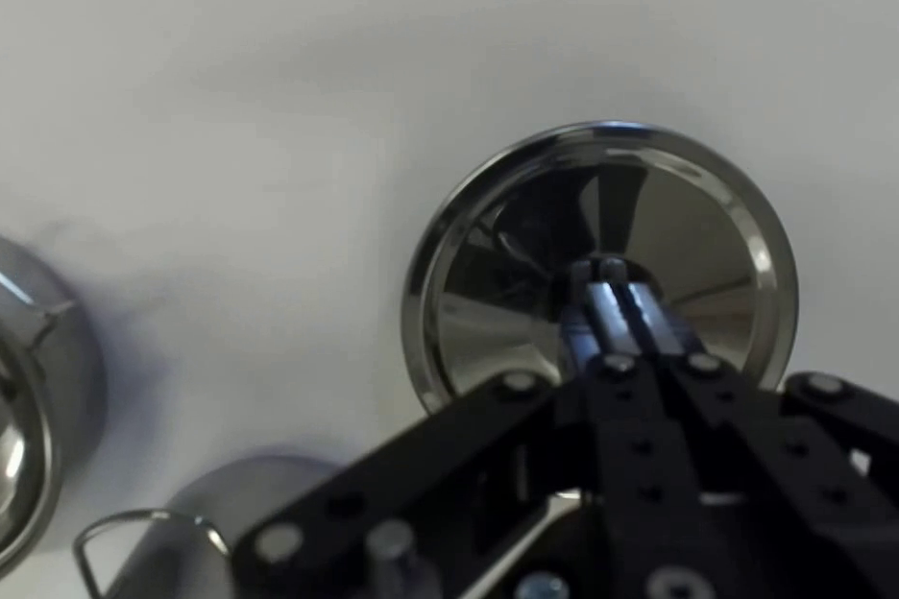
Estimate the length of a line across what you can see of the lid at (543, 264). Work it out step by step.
Physical span ~ 9.9 cm
Edge pixels: (407, 274), (790, 247)
Span in pixels = sqrt((790 - 407)**2 + (274 - 247)**2) = 384 px
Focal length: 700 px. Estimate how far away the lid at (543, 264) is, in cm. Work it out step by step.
Distance = focal length * physical span / span in pixels = 700 * 9.9 / 384 = 18.0 cm
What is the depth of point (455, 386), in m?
0.190
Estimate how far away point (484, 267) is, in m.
0.180
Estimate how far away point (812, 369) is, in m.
0.202
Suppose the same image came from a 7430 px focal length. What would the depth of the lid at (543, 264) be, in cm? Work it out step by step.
Distance = focal length * physical span / span in pixels = 7430 * 9.9 / 384 = 191.6 cm
